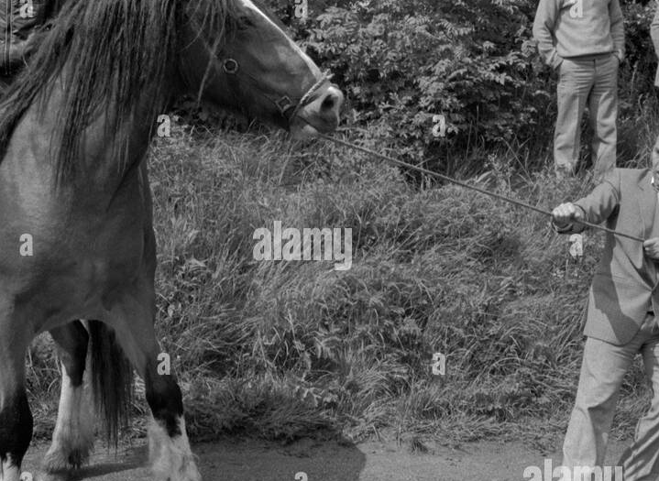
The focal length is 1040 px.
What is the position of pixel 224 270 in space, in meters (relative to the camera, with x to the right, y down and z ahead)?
(-0.77, 0.22, 7.59)

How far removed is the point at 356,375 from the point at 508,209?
243cm

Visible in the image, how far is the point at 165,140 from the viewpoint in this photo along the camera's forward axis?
29.2 feet

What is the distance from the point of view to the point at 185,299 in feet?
24.3

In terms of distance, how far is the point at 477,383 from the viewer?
287 inches

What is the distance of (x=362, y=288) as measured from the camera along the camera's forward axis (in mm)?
7673

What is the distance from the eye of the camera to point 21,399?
492 cm

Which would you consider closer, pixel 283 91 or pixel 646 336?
pixel 283 91

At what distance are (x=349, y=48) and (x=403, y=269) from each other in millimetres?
2697

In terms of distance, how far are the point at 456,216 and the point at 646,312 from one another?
312 cm

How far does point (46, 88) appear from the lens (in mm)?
4853

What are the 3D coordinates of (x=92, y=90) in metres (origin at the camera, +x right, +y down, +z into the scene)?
(-1.07, -0.67, 4.68)

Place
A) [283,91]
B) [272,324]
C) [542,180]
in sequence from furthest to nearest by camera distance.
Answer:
[542,180] > [272,324] > [283,91]

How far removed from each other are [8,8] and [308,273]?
3.06m

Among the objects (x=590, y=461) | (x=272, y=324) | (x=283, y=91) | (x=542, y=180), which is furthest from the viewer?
(x=542, y=180)

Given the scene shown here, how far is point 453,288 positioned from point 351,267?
2.55 feet

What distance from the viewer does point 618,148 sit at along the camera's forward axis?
10476mm

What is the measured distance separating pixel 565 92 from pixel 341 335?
351 centimetres

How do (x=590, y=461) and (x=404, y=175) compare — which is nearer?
(x=590, y=461)

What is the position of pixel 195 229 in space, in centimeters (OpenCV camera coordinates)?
(-100, -8, 777)

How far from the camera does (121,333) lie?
16.7 ft

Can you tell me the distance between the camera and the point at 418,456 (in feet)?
21.4

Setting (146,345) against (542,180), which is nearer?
(146,345)
